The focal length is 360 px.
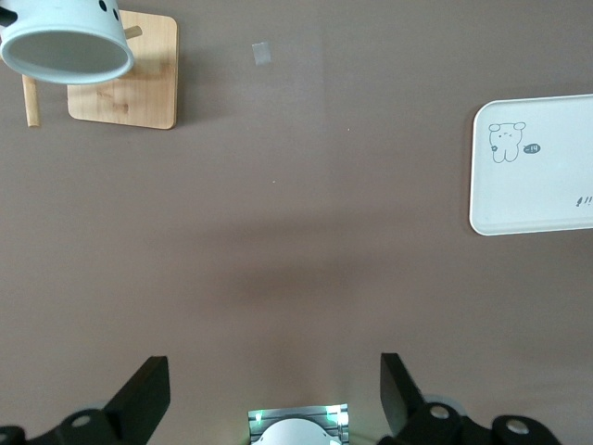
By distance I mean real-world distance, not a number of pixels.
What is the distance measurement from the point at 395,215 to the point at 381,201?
3.4 centimetres

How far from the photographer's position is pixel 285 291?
0.633 meters

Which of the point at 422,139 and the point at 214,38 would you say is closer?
the point at 214,38

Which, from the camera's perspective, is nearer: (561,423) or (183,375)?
(183,375)

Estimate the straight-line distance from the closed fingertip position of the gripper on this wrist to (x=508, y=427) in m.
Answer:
0.096

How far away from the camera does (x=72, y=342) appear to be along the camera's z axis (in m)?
0.648

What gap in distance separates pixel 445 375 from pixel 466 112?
1.565 ft

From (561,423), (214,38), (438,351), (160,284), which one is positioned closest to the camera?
(214,38)

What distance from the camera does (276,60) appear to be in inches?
21.42

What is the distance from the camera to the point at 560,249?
2.049ft

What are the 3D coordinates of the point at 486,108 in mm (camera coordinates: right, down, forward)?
(296, -188, 563)

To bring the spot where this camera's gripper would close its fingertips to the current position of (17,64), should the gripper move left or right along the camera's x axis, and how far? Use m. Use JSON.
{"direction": "left", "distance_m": 0.228}

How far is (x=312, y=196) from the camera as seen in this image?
0.594m

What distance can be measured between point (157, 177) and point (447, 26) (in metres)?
0.506

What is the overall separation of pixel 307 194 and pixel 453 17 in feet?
1.133

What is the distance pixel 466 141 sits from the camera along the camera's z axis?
0.578 meters

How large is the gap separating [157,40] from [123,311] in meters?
0.451

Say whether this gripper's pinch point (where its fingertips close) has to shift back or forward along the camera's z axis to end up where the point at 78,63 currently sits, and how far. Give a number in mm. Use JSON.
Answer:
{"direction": "forward", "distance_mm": 178}

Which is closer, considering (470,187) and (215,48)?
(215,48)

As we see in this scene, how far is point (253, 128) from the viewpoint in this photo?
566 millimetres

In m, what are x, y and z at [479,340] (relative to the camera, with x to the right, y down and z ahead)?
(0.335, 0.212, 0.663)

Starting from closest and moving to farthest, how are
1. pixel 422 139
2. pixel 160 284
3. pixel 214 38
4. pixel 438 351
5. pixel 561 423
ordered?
pixel 214 38 < pixel 422 139 < pixel 160 284 < pixel 438 351 < pixel 561 423

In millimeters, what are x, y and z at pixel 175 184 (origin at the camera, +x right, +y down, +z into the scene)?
(-202, -68, 585)

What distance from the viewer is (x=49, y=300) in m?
0.628

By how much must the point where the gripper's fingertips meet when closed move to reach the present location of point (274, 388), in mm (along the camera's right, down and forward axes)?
(-37, 245, 514)

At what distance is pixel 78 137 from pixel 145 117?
11.8cm

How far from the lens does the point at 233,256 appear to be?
0.615 metres
